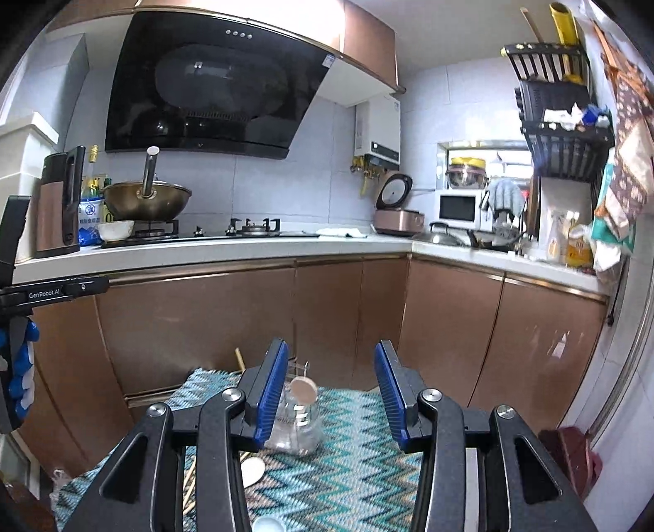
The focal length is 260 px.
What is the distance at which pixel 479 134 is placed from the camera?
4.165 feet

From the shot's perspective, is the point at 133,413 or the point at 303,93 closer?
the point at 133,413

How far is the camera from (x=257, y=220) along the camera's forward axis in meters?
1.242

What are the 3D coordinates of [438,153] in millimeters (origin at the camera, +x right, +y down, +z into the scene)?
(754, -774, 1513)

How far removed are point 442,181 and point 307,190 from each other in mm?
897

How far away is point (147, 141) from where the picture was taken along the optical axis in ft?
2.520

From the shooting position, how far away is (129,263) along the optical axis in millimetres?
454

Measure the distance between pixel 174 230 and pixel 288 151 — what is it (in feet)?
2.321

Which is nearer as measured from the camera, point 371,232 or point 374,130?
point 374,130

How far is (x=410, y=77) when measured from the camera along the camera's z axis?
1.558 metres

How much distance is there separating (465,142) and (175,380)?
1891mm

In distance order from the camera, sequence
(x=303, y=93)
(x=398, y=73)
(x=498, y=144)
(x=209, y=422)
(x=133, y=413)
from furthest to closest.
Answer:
(x=398, y=73)
(x=498, y=144)
(x=303, y=93)
(x=133, y=413)
(x=209, y=422)

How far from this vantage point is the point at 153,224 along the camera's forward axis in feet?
2.384

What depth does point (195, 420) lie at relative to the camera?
6.6cm

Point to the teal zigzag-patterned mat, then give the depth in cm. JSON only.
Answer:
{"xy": [358, 467], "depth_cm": 33.8}

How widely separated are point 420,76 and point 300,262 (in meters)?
1.825

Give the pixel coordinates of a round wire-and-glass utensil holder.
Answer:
(298, 426)

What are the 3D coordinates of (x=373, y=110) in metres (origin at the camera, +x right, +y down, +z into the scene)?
(0.291, -0.999, 1.409)

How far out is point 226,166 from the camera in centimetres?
109.2
